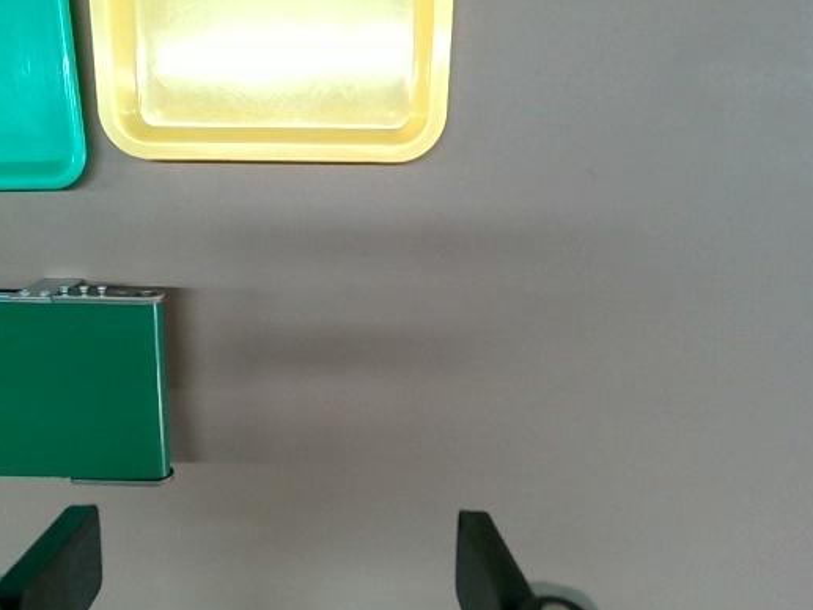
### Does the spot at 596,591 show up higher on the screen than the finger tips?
no

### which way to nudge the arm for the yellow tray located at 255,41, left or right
left

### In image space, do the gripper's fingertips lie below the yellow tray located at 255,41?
yes

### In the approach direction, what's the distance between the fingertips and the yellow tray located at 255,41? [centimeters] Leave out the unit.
33.5

